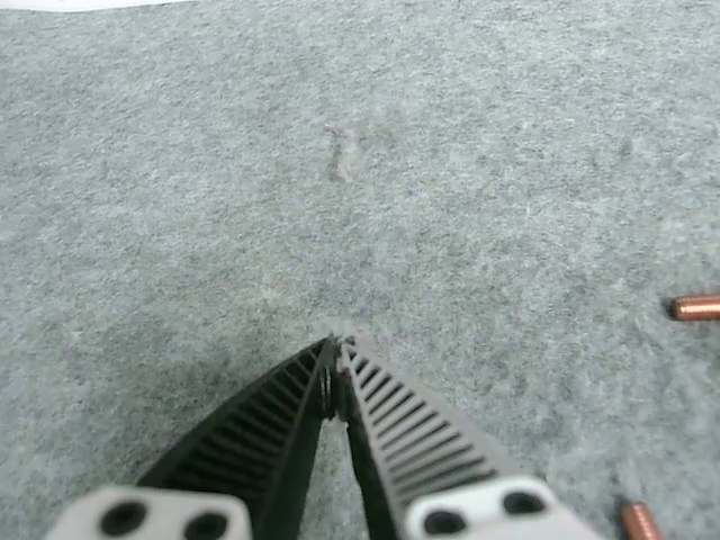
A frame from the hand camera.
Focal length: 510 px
Give me the depth of the spot at (48,470). Answer: approx. 19.7 cm
Which lies at the greater depth: the spot at (430,469) or the spot at (505,315)? Answer: the spot at (505,315)
What is the true 3D distance from the spot at (633,254) to the spot at (537,308)? Answer: approx. 4.9 cm
What depth does the camera see the spot at (633,254) at? Answer: approx. 21.4 cm
